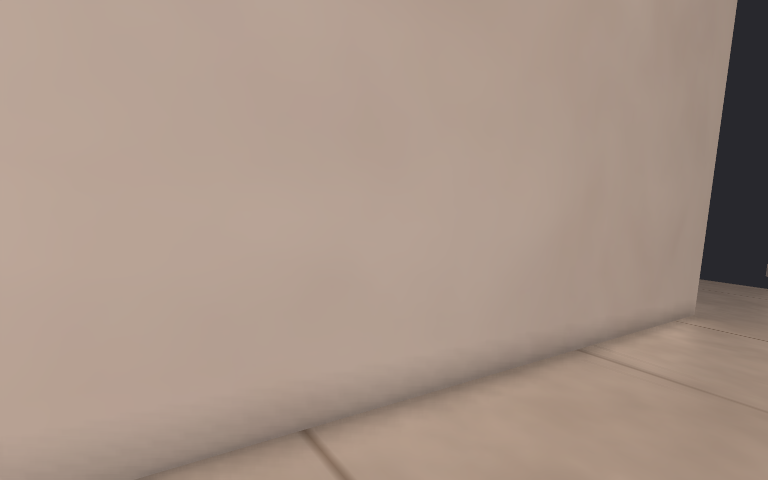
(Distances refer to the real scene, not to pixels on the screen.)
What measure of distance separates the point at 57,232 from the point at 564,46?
533mm

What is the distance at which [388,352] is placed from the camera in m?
0.340

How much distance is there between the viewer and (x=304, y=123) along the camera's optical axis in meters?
0.271

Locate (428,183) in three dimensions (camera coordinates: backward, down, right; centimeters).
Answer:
(-34.9, -5.3, 4.2)

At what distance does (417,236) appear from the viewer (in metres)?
0.348

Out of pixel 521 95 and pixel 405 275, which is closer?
pixel 405 275

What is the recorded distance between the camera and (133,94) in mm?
209

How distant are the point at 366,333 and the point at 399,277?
58 millimetres

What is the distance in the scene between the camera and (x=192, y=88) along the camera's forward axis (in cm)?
22.6

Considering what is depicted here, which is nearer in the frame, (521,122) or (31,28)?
(31,28)

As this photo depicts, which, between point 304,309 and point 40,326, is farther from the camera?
point 304,309

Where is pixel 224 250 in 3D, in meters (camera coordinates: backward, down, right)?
(-0.246, 0.007, -0.105)

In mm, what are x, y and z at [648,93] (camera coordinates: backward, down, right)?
(-629, -247, 447)

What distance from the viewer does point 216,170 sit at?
0.239 m

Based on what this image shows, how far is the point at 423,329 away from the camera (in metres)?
0.364

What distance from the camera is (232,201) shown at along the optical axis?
0.246 metres

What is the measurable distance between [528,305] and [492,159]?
0.195 m

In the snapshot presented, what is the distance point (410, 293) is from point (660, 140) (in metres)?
0.629

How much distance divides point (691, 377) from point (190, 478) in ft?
1.914

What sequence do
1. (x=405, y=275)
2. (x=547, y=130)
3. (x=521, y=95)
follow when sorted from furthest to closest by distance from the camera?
1. (x=547, y=130)
2. (x=521, y=95)
3. (x=405, y=275)

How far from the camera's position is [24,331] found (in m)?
0.192

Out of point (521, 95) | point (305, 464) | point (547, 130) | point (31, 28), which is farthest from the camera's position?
point (547, 130)

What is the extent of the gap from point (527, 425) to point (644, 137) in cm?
55.7
